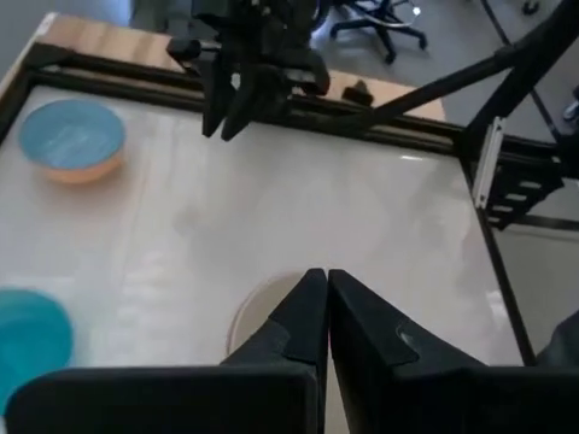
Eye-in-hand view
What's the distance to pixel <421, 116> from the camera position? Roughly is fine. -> Along the camera's viewing axis, pixel <421, 116> is 760 mm out.
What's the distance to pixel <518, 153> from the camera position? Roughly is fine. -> Along the camera's viewing axis, pixel <518, 153> is 756 mm out.
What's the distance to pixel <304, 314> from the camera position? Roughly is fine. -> Along the camera's viewing axis, pixel <304, 314> is 76 mm out.
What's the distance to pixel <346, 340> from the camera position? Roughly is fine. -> Along the camera's viewing axis, pixel <346, 340> is 80 mm out.
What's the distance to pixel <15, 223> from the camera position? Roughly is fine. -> Along the camera's viewing axis, pixel <15, 223> is 472 mm out.
